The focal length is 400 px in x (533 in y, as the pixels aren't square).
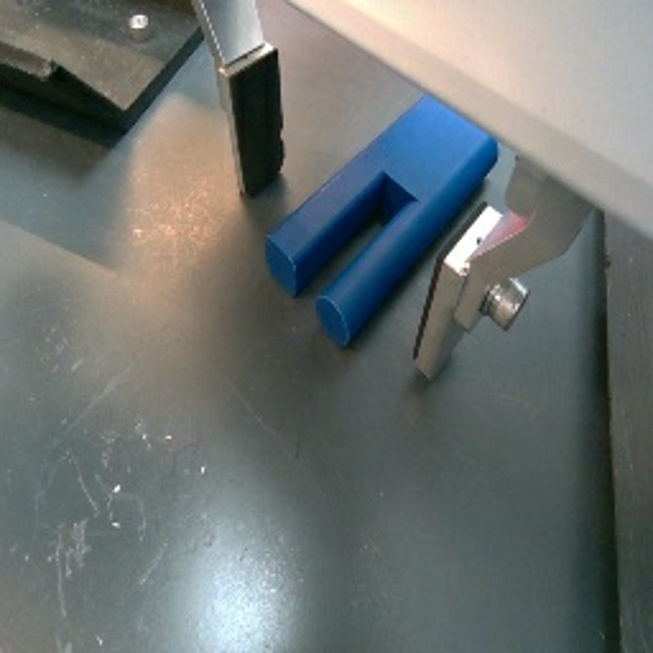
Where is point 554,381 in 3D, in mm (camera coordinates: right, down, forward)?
(80, 14, 134)

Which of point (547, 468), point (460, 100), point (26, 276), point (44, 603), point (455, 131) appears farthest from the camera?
point (455, 131)

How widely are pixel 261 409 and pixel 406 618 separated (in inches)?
2.36

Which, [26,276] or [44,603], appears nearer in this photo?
[44,603]

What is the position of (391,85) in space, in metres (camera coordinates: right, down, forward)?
(0.038, -0.095, 0.208)

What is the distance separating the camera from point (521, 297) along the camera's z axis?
107 mm

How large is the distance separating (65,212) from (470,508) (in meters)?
0.169

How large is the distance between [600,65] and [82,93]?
171 mm

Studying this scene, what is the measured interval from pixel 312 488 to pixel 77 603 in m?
0.064

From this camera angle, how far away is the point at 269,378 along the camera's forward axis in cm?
13.0

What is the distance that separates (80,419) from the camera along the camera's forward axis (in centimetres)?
12.1

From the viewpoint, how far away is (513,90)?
6.4 cm

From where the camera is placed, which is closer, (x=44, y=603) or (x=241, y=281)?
(x=44, y=603)

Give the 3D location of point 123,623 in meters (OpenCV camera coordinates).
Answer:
(-0.049, 0.056, 0.099)

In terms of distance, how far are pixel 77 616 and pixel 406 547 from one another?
8.6 centimetres

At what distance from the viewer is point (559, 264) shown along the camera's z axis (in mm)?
158

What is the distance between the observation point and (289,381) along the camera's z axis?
0.130 meters

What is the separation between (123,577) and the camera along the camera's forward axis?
0.103 m

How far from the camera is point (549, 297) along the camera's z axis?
150 mm

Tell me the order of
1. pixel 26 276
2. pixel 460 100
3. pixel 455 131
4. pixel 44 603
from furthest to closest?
pixel 455 131 → pixel 26 276 → pixel 44 603 → pixel 460 100

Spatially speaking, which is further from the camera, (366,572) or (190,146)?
(190,146)

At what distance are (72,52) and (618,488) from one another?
0.859 ft

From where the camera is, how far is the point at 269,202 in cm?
16.6
